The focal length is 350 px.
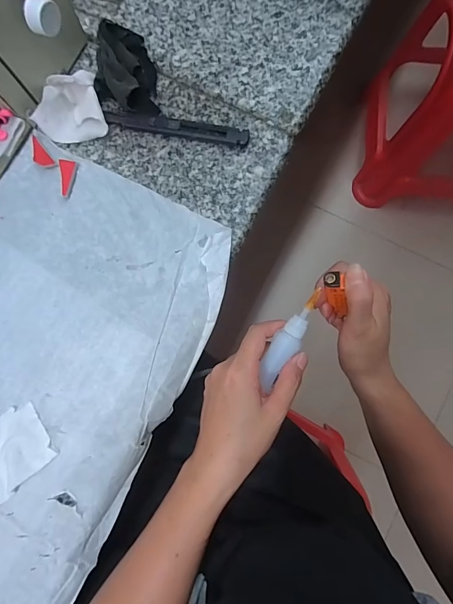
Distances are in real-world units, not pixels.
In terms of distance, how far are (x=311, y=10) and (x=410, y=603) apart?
0.471 m

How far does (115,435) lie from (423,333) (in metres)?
1.098

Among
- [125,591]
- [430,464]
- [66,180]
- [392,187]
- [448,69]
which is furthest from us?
[392,187]

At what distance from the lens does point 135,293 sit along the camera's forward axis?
0.307 meters

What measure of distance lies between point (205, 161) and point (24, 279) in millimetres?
195

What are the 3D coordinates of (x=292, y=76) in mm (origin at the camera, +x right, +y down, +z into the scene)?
(64, -218, 337)

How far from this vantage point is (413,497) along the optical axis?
0.313 m

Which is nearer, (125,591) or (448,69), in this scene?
(125,591)

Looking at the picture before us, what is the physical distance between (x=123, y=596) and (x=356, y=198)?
1.097 meters

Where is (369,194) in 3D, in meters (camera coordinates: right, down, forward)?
(0.429, -0.321, 1.047)

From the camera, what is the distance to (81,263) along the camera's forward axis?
1.032 feet

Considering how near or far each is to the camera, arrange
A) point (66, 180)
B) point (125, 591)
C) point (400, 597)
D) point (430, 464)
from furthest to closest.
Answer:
point (66, 180)
point (430, 464)
point (125, 591)
point (400, 597)

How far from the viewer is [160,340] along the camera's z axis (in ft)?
0.987

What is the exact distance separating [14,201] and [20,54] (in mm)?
120

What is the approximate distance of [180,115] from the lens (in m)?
0.330

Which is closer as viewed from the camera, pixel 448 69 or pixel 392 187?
pixel 448 69

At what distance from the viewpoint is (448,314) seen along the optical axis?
1072 mm

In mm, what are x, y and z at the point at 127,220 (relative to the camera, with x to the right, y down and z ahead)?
(-90, -75, 319)

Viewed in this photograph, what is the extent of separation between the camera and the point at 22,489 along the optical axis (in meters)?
0.289

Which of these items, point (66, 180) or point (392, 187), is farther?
point (392, 187)

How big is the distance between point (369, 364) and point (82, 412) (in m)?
0.239

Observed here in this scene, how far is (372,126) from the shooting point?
0.960 metres

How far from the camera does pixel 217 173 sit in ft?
1.054
